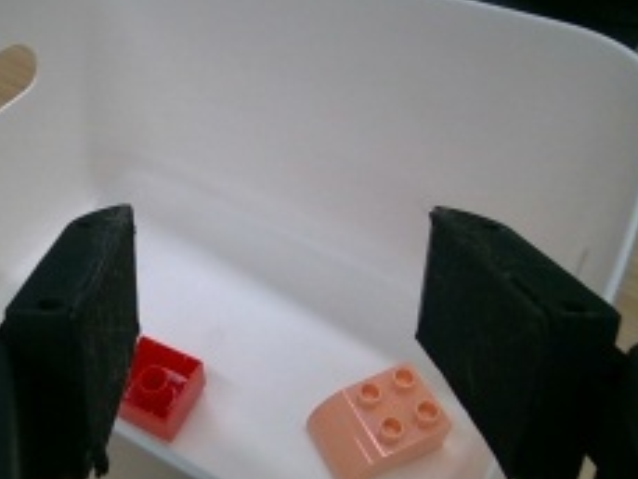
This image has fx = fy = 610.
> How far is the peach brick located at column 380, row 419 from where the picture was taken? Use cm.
24.5 centimeters
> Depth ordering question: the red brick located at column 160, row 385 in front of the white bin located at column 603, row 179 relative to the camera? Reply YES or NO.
NO
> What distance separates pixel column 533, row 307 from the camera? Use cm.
7.8 centimeters
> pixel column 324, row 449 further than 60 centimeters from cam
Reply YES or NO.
NO
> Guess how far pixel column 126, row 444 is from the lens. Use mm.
101 millimeters
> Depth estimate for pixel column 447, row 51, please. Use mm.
229 millimeters
